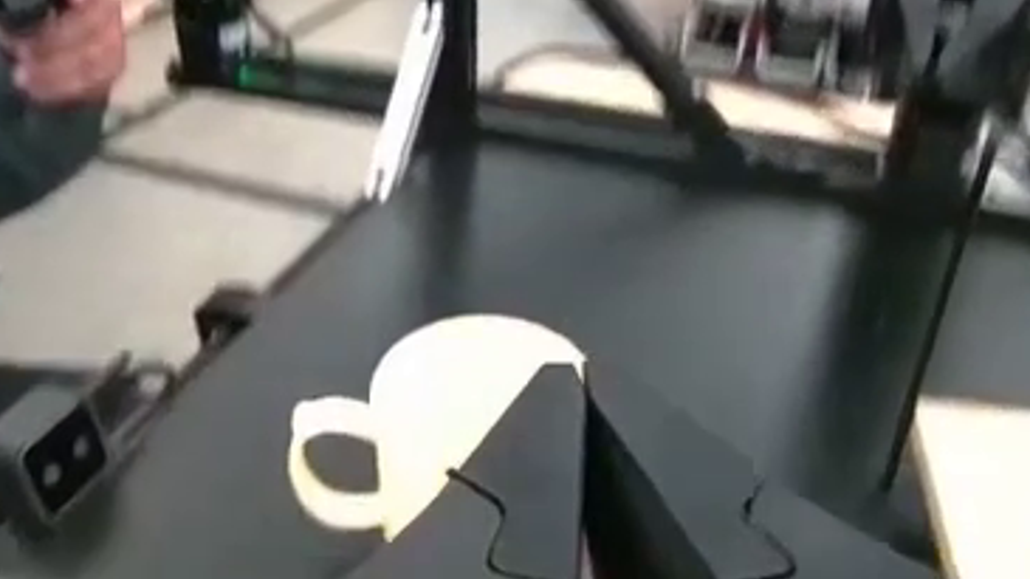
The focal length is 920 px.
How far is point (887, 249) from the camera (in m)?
0.593
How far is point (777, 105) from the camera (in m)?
0.747
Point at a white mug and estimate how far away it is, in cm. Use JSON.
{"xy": [455, 374], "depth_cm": 35.5}
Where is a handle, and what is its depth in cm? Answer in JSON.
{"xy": [328, 416], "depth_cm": 34.9}
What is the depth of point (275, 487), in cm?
42.4
